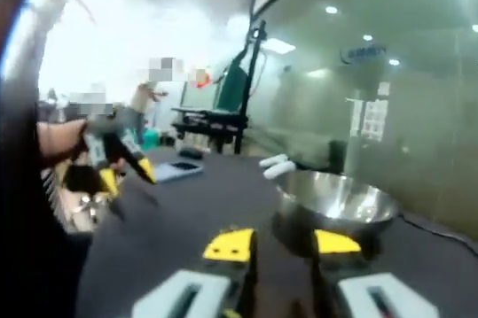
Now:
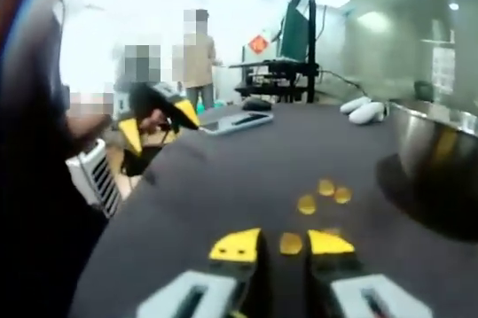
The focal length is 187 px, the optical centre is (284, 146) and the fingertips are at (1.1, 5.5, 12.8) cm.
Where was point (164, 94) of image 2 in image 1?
[130, 149]
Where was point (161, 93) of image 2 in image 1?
[128, 148]
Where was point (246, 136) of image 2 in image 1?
[182, 185]
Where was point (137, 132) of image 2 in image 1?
[113, 178]
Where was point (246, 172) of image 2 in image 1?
[185, 216]
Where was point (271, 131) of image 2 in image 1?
[202, 181]
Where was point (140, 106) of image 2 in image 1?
[111, 154]
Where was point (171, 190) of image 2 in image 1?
[137, 226]
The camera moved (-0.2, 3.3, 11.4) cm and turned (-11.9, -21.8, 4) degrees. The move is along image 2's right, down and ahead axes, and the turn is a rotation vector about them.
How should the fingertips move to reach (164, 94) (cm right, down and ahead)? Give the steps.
Same point in image 1: (130, 149)
Lens distortion: too large to triangulate
Depth by eye ≈ 20.7 cm
Right of the camera ≈ -16.1 cm
Down from the camera ≈ -7.0 cm
From the fingertips = (right, down, depth) − fingertips = (-16.1, -7.0, 20.7) − (1.1, 5.5, 12.8) = (-17.2, -12.5, 7.9) cm
Would closing now pinch that exact spot? no
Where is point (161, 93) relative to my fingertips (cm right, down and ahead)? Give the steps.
Same point in image 1: (128, 148)
Lens distortion: too large to triangulate
Depth by eye ≈ 20.7 cm
Right of the camera ≈ -16.7 cm
Down from the camera ≈ -7.2 cm
From the fingertips = (right, down, depth) − fingertips = (-16.7, -7.2, 20.7) − (1.1, 5.5, 12.8) = (-17.8, -12.7, 7.9) cm
Would closing now pinch that exact spot? no
